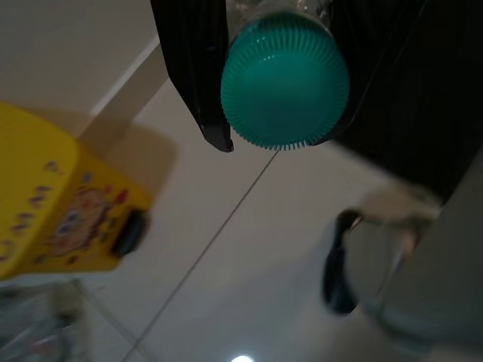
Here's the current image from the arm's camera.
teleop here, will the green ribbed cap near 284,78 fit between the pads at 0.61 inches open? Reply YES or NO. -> NO.
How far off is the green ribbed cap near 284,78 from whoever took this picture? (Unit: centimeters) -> 6.5 centimeters.
